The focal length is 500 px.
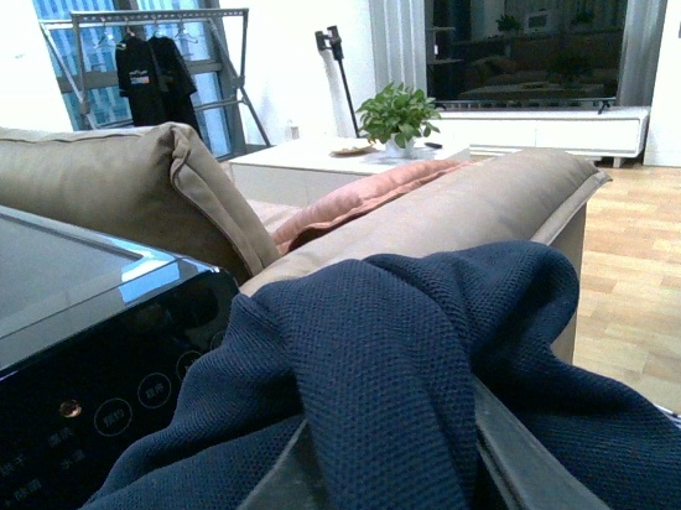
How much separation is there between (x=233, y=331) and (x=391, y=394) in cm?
4.6

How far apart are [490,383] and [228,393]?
0.05 metres

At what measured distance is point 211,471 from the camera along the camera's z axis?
0.09 m

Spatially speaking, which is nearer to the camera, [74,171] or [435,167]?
[74,171]

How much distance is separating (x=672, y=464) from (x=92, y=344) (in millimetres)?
257

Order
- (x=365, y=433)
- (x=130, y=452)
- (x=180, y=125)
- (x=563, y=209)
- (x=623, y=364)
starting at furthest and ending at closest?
1. (x=623, y=364)
2. (x=563, y=209)
3. (x=180, y=125)
4. (x=130, y=452)
5. (x=365, y=433)

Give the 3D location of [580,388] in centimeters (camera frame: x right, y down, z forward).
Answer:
(4.5, 2.5, 9.2)

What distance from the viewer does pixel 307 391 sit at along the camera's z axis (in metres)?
0.07

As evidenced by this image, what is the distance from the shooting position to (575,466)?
87 mm

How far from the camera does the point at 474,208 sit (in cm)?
74.9

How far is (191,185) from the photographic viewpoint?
0.64 meters

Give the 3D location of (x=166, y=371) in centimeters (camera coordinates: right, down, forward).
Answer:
(-10.1, 6.8, 28.7)

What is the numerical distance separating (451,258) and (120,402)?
0.24m

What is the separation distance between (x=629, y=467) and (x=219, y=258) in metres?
0.65

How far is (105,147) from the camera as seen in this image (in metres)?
0.68

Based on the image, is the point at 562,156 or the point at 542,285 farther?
the point at 562,156

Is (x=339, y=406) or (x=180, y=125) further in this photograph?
(x=180, y=125)

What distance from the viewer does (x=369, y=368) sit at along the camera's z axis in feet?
0.22

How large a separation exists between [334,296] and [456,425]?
27 mm

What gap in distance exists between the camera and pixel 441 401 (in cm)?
6.8

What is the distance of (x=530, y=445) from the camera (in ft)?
0.22

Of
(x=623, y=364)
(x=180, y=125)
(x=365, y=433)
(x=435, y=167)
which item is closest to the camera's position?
(x=365, y=433)

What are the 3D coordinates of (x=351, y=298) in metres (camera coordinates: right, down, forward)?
(0.002, 0.007, 0.078)
